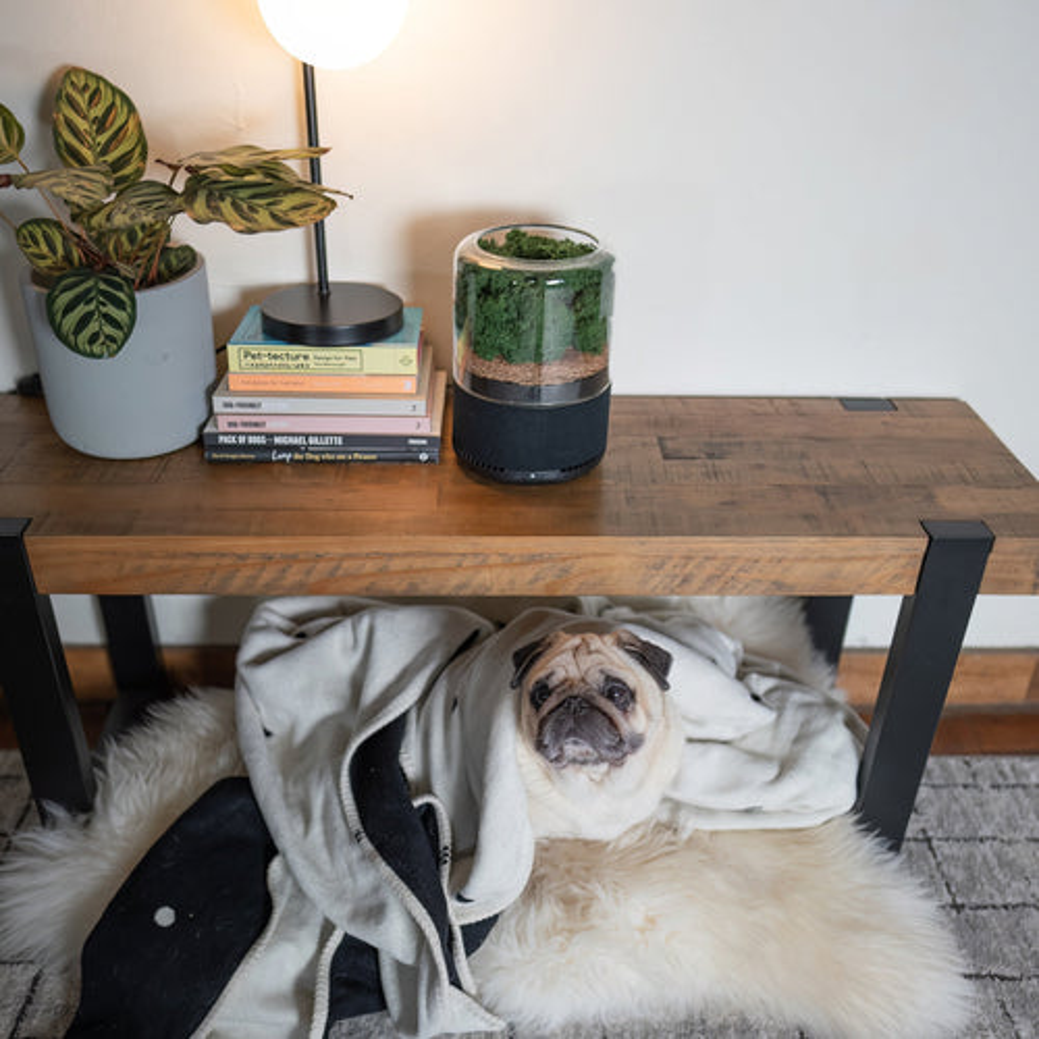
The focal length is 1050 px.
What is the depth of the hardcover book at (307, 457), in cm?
137.8
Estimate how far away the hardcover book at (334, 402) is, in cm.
135.8
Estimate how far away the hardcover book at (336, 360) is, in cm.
134.7
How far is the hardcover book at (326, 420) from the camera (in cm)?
136.3
